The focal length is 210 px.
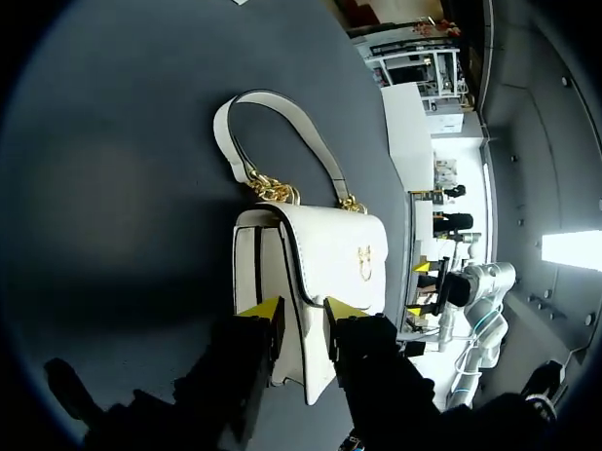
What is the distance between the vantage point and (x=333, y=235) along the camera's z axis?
0.146m

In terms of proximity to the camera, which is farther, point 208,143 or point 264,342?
point 208,143

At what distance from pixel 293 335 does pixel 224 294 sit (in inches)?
2.17

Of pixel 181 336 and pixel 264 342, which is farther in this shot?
pixel 181 336

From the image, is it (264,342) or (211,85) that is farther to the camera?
(211,85)

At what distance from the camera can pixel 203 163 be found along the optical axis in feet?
0.389

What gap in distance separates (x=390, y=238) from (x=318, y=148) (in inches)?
17.49

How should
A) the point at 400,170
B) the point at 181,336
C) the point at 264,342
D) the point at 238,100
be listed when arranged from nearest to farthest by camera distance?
the point at 264,342 < the point at 181,336 < the point at 238,100 < the point at 400,170

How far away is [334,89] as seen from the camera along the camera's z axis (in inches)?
11.10

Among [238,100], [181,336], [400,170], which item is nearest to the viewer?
[181,336]

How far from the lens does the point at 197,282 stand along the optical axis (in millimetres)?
115

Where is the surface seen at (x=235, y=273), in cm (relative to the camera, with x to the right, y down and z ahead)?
(-4.4, 3.2, 13.2)

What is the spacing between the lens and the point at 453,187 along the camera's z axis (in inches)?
153.13

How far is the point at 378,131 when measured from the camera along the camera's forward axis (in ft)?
1.669

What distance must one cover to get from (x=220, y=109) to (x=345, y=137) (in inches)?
9.15

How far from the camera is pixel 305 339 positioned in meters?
0.106

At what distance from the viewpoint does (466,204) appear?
11.781ft

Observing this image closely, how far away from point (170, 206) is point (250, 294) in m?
0.075

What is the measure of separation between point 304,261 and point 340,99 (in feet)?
0.999

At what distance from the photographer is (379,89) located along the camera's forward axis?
0.622m

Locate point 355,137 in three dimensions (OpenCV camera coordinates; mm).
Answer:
(98, -160, 343)

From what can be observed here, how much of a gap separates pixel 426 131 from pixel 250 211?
2.160ft

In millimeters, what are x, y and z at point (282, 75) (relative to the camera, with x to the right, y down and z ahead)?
(-20, -161, 179)
